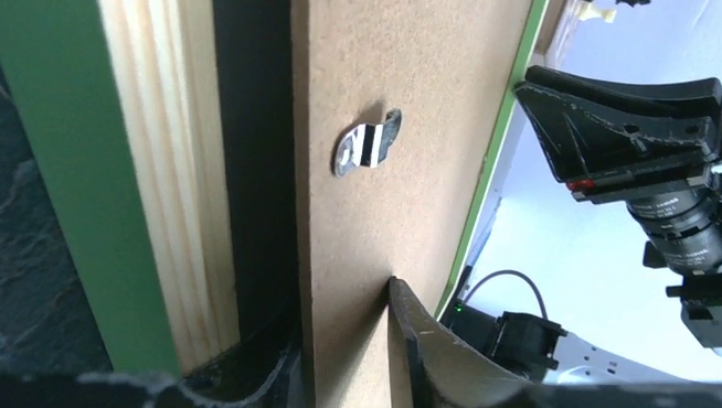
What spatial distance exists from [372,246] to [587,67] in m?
0.71

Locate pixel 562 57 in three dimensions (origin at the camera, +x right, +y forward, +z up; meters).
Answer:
(0.231, 0.556, 0.167)

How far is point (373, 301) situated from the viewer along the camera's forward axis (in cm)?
14.8

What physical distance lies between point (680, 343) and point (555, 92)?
75.6 centimetres

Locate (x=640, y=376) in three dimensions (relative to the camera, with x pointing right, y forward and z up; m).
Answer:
(0.338, 0.564, -0.209)

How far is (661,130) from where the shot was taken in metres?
0.31

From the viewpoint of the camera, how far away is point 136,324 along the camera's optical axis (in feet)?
0.25

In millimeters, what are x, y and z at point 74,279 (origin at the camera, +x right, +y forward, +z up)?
(-47, 76, -12)

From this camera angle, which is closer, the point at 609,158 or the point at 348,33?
the point at 348,33

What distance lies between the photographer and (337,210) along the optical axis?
0.10 m

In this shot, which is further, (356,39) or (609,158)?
(609,158)

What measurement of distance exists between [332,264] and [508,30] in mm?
203

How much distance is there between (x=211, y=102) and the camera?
63 mm

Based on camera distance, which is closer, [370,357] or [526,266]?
[370,357]

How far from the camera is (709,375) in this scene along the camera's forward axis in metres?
0.85

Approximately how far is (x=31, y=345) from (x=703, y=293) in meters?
0.43

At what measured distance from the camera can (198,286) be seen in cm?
7.3

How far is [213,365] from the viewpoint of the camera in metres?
0.08

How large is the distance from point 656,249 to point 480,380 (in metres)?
0.38

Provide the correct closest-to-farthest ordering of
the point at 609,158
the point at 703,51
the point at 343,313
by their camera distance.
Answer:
the point at 343,313
the point at 609,158
the point at 703,51

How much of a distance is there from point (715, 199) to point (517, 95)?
0.502 feet

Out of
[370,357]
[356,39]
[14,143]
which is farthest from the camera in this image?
[370,357]

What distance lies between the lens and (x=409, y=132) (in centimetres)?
13.4
